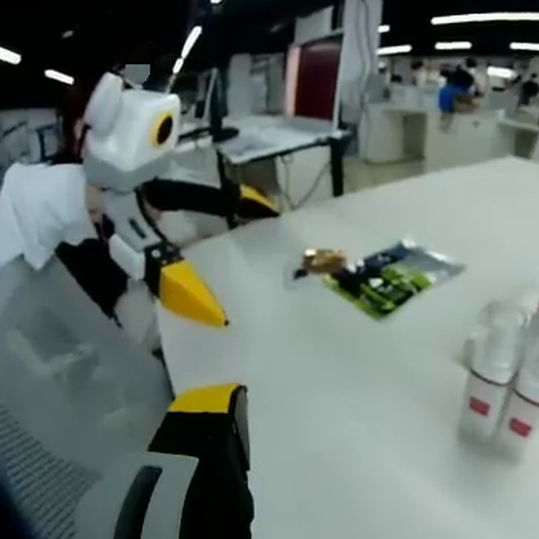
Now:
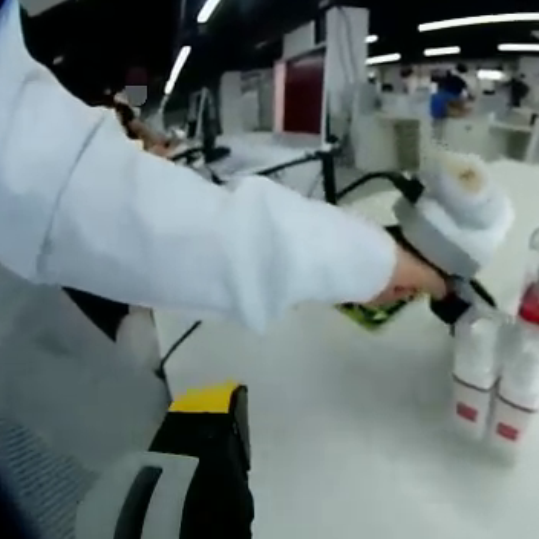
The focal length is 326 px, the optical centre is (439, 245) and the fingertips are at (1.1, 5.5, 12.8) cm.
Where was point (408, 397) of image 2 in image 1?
[416, 389]
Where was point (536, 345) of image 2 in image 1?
out of view
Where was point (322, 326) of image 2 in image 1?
[329, 314]
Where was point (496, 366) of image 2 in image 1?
[515, 361]
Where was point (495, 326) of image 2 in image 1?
[515, 321]
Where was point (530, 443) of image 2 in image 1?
out of view
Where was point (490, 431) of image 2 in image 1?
[502, 426]
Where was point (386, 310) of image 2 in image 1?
[394, 300]
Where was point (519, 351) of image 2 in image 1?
out of view
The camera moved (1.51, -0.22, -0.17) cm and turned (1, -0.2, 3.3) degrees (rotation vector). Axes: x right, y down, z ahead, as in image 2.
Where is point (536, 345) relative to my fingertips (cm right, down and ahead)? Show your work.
In image 1: out of view, so can't triangulate
Depth by eye ≈ 15.9 cm
Right of the camera ≈ 5.0 cm
Down from the camera ≈ 5.2 cm
Offset = (right, down, depth) - fingertips = (5.0, 5.2, 15.9) - (1.1, 5.5, 12.8) = (3.9, -0.3, 3.1) cm
Between the fingers? no
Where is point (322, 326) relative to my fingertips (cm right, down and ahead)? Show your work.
In image 1: (329, 314)
Lens distortion: too large to triangulate
Depth by eye ≈ 34.3 cm
Right of the camera ≈ -13.3 cm
Down from the camera ≈ 9.2 cm
Offset = (right, down, depth) - fingertips = (-13.3, 9.2, 34.3) - (1.1, 5.5, 12.8) = (-14.4, 3.7, 21.5) cm
Between the fingers? no
